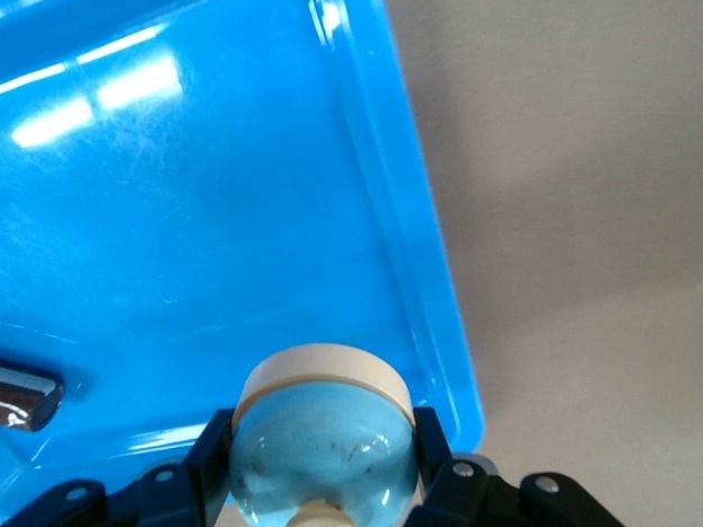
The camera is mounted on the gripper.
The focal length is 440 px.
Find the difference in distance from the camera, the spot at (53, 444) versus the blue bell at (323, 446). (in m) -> Approx. 0.174 m
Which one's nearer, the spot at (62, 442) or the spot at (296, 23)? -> The spot at (296, 23)
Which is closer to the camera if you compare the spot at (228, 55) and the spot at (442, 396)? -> The spot at (228, 55)
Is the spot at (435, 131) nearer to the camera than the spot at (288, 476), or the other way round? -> The spot at (288, 476)
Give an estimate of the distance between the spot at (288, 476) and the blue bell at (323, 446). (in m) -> Approx. 0.012 m
